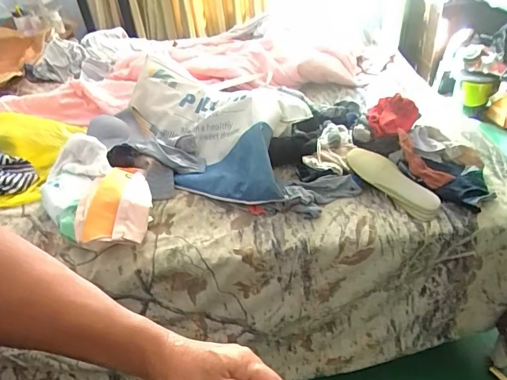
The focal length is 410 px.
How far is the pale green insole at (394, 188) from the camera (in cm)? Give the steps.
Edge pixels: (349, 150), (436, 214)
Actual span ≈ 25.0 cm
Apparent span = √((436 - 349)² + (214 - 150)²) = 108 px
Distance from the camera = focal length · actual span / apparent span = 410 · 25.0 / 108 = 94.9 cm
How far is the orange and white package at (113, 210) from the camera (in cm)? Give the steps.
Edge pixels: (77, 205), (152, 205)
Actual span ≈ 17.0 cm
Apparent span = 152 - 77 = 75 px
Distance from the camera = focal length · actual span / apparent span = 410 · 17.0 / 75 = 92.9 cm
